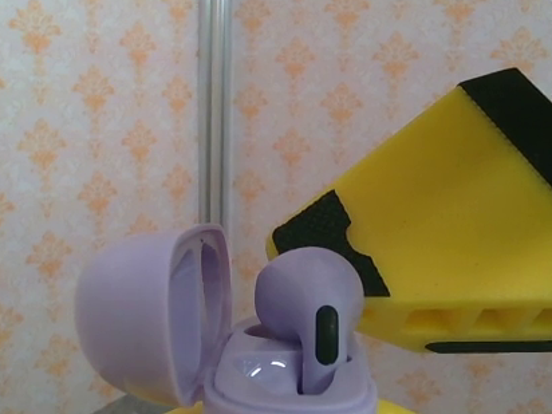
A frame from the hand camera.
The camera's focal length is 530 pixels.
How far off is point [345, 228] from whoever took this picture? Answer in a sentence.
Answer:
The distance from the camera to point [345, 228] is 9.3 centimetres.
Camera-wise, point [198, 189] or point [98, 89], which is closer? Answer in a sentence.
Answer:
Looking at point [198, 189] and point [98, 89], the camera sits closer to point [98, 89].
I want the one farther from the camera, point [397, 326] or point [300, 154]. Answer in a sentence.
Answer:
Comparing point [300, 154] and point [397, 326], the more distant object is point [300, 154].
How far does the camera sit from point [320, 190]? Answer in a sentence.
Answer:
The distance from the camera to point [320, 190] is 73.8 centimetres.
